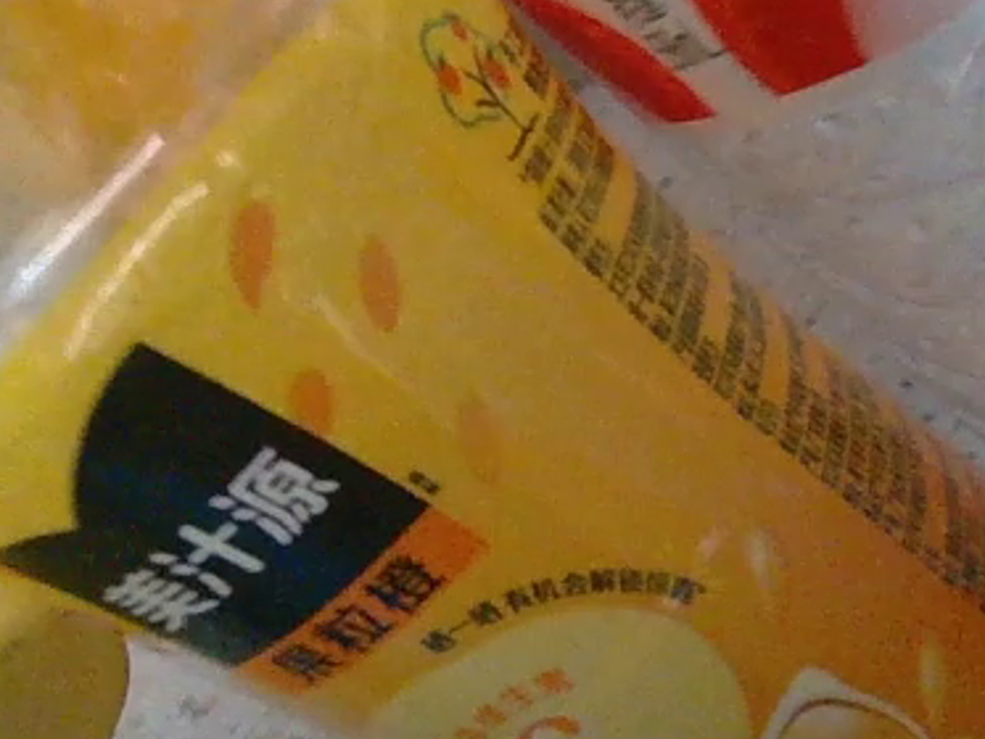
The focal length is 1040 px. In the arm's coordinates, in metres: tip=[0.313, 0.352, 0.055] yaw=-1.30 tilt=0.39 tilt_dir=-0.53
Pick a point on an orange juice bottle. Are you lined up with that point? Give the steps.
Orange juice bottle: at (516, 468)
Spot straight below the gripper: (587, 624)
Error right in the picture ≈ -0.010 m
Error up in the picture ≈ 0.024 m
Picture right, in the arm's axes = (cos(yaw), sin(yaw)) = (cos(-1.30), sin(-1.30)) = (0.267, -0.964)
Picture up, in the arm's axes = (-sin(yaw), cos(yaw)) = (0.964, 0.267)
Move = error right · picture right + error up · picture up = -0.010 · (0.267, -0.964) + 0.024 · (0.964, 0.267) = (0.020, 0.016) m
Target = tip + move = (0.313, 0.352) + (0.020, 0.016) = (0.333, 0.368) m
Length of the move = √(0.020² + 0.016²) = 0.026 m
Lined up (within 0.02 m)? 0.026 ≥ 0.02, so no
